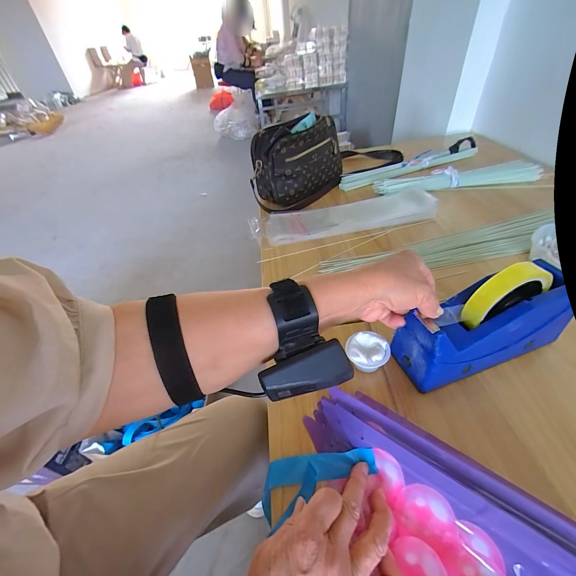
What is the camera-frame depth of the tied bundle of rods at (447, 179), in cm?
69.4
